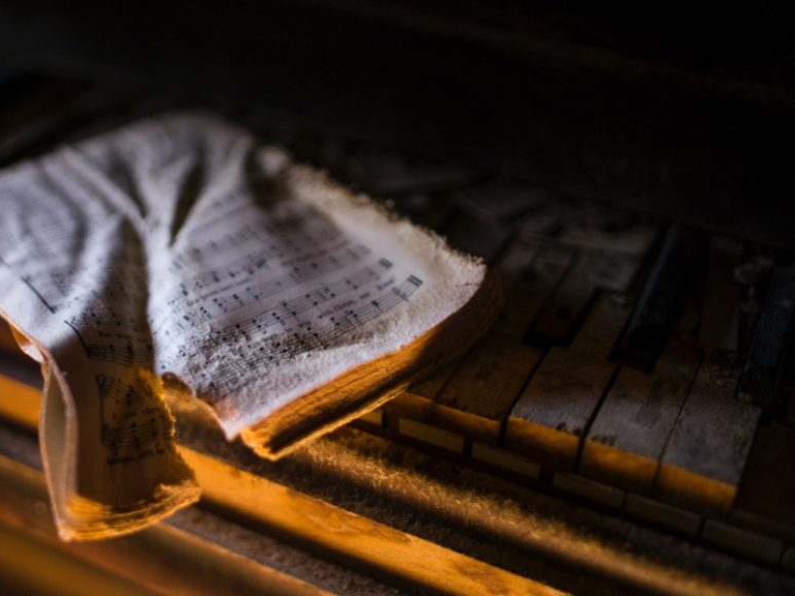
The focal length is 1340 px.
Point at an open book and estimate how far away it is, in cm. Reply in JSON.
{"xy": [195, 303], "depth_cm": 38.9}
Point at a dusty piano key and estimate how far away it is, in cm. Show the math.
Location: (568, 390)
Edge pixels: (530, 456), (619, 295)
Size in the image = √((619 − 530)² + (456 − 295)²) = 184 px
Physical size ≈ 5.0 cm
Distance = focal length × physical size ÷ size in the image = 1340 × 5.0 ÷ 184 = 36.4 cm
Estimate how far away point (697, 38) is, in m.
0.417
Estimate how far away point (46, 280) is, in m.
0.403
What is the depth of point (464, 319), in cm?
38.2
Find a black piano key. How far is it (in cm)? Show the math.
Location: (661, 297)
Edge pixels: (631, 365), (690, 230)
Size in the image = √((690 − 631)² + (365 − 230)²) = 147 px
Physical size ≈ 4.4 cm
Distance = focal length × physical size ÷ size in the image = 1340 × 4.4 ÷ 147 = 40.1 cm
